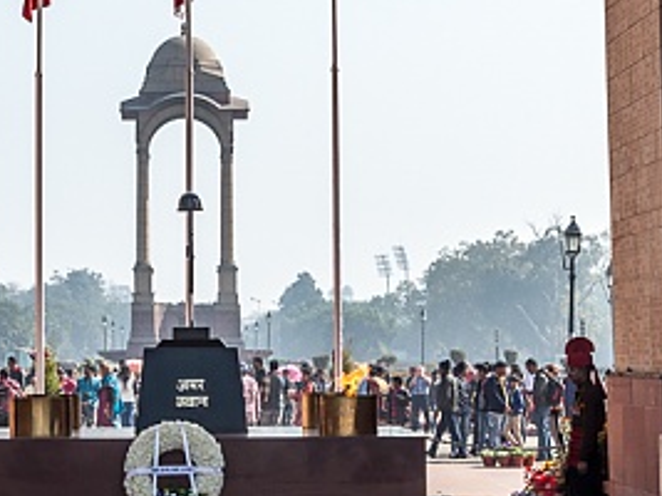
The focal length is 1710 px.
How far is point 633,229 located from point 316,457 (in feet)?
19.0

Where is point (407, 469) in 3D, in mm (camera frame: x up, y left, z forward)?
(-1722, -592, 13323)

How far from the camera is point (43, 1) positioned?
54.1 ft

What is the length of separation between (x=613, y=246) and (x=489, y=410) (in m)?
12.8

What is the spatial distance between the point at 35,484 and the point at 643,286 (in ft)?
22.9

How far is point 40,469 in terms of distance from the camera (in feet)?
43.3

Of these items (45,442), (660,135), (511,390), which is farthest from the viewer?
(511,390)

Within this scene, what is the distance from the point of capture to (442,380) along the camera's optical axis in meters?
32.8

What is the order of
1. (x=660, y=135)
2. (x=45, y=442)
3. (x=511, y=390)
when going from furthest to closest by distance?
(x=511, y=390)
(x=660, y=135)
(x=45, y=442)

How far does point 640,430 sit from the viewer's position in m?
17.0

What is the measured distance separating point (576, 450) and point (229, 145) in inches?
2211

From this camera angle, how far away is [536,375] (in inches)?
1305

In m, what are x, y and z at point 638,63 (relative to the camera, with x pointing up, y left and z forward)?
(1.87, -3.09, 17.55)

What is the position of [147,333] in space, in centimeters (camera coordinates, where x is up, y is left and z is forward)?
(-352, 754, 6980)

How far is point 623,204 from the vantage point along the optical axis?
1822cm

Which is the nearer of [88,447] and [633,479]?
[88,447]

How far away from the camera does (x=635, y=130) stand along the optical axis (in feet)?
57.9

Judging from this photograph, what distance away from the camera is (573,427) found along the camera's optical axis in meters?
14.1

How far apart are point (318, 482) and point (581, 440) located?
2299 mm

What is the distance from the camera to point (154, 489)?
12883 mm

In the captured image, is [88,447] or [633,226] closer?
[88,447]

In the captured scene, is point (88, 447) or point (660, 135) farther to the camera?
point (660, 135)

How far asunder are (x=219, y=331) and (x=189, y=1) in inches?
2107
